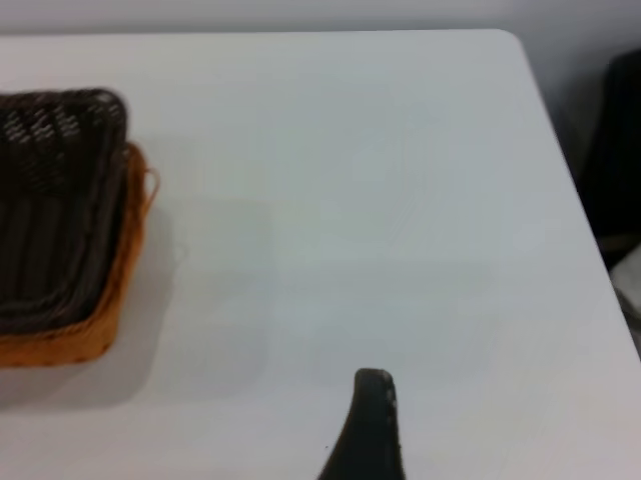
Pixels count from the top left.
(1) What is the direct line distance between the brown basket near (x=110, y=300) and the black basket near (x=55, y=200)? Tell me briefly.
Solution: Around 164 mm, point to point.
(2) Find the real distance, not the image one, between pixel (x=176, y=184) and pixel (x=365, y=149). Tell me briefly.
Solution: I'd say 198 mm.
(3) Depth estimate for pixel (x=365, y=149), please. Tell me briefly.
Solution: Estimated at 643 mm.
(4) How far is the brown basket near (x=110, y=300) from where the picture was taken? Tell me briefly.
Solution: Estimated at 442 mm.
